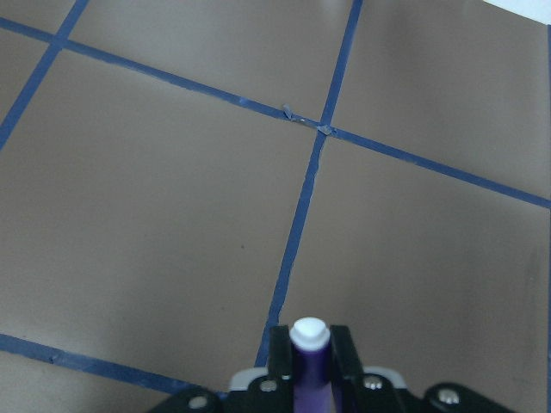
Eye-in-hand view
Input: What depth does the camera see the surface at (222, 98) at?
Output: 361 mm
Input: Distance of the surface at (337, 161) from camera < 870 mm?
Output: yes
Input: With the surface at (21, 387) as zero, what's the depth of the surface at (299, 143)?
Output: 95 mm
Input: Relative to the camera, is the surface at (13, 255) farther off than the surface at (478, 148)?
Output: no
